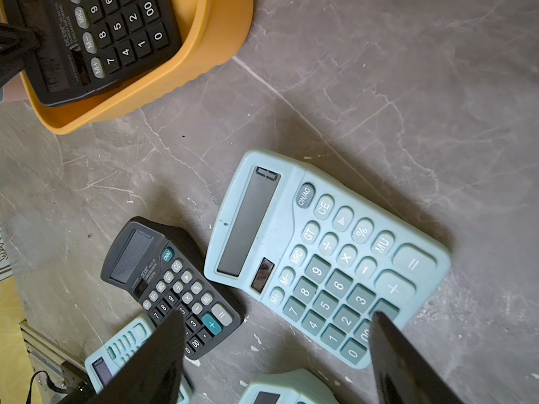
Sweeping the black calculator at (92,1) farther from the pale blue calculator at (323,256): fingers go on which side of the black calculator at (92,1), right or left, in the camera view?
[1] right
[2] left
Answer: [1]
If the gripper drifted off the pale blue calculator at (323,256) and ended up over the black calculator at (92,1), which way did it drift, right or left?
[1] right
[2] left
Answer: [2]
